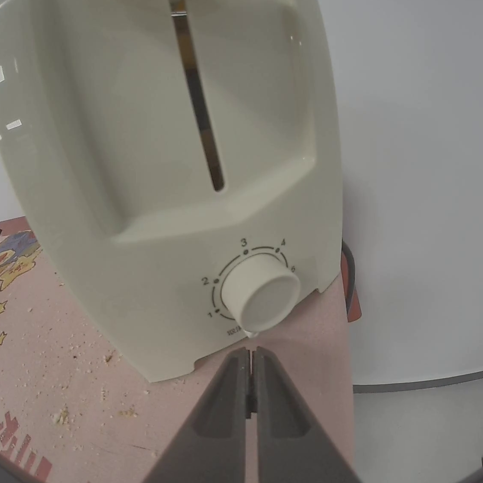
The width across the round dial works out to 2.7 centimetres.
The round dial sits 7.9 centimetres from the camera.
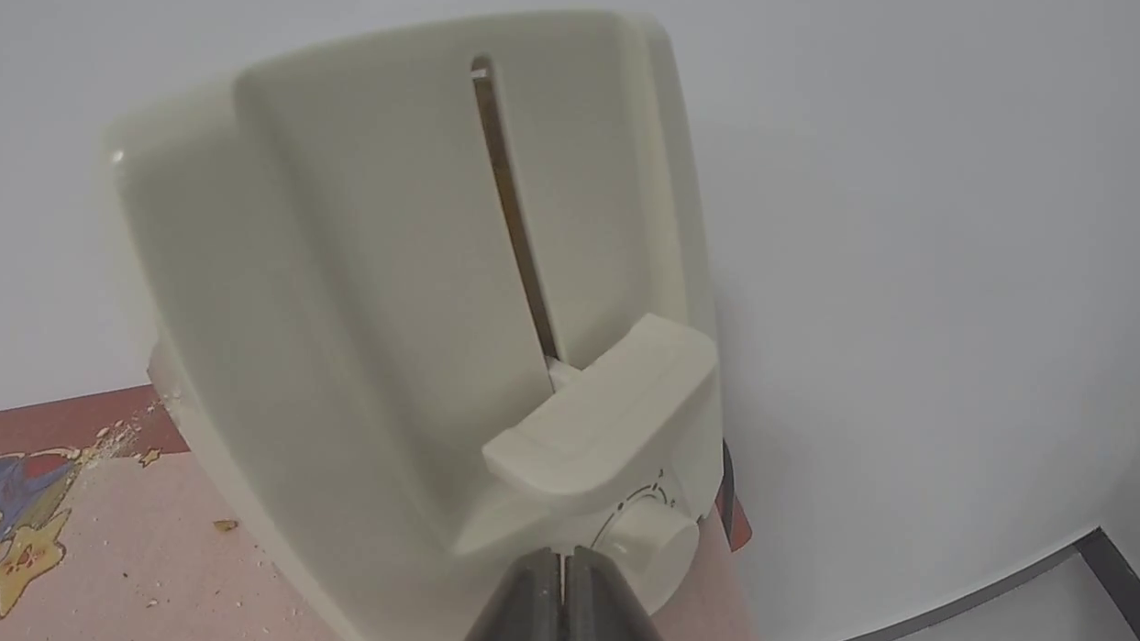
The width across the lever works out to 2.5 centimetres.
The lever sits 8.2 centimetres from the camera.
